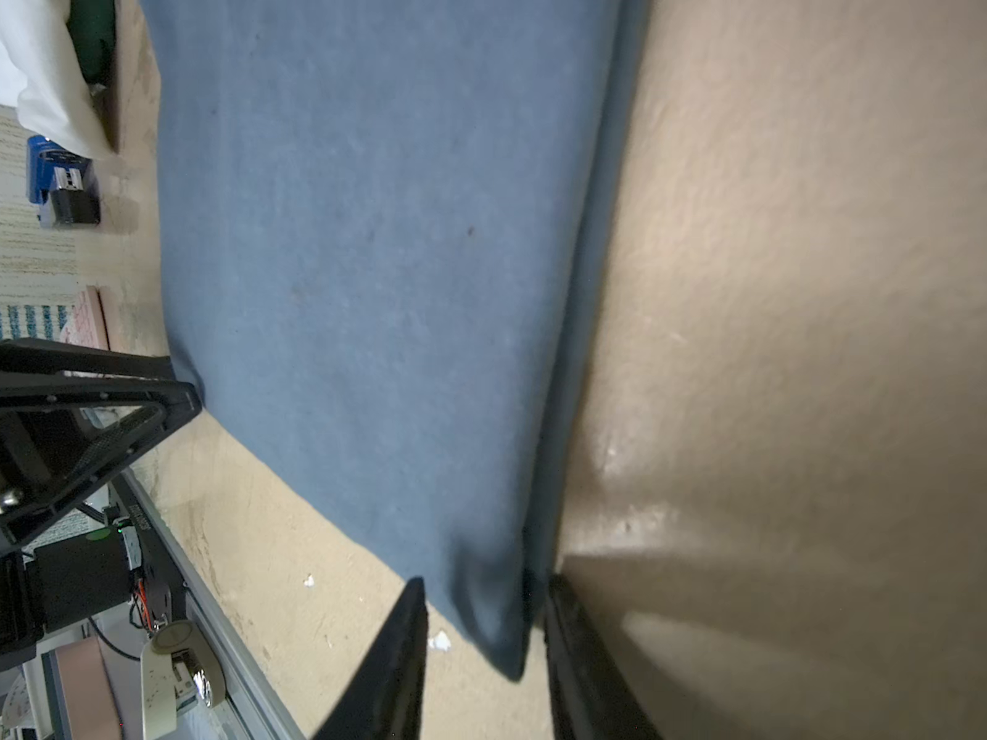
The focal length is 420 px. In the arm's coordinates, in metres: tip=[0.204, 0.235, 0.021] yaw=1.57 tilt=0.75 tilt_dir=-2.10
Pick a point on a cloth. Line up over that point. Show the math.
Cloth: at (389, 160)
Spot straight below the gripper: (499, 588)
Gap right in the image ≈ -0.022 m
Gap up in the image ≈ 0.093 m
Image right, in the arm's axes = (cos(yaw), sin(yaw)) = (cos(1.57), sin(1.57)) = (0.001, 1.000)
Image up, in the arm's axes = (-sin(yaw), cos(yaw)) = (-1.000, 0.001)
Move = gap right * image right + gap up * image up = -0.022 * (0.001, 1.000) + 0.093 * (-1.000, 0.001) = (-0.093, -0.022) m
New position = tip + move = (0.204, 0.235) + (-0.093, -0.022) = (0.111, 0.213) m
Distance to move = sqrt((-0.093)^2 + (-0.022)^2) = 0.096 m
Lined up to begin with (within 0.02 m)? 0.096 >= 0.02, so no
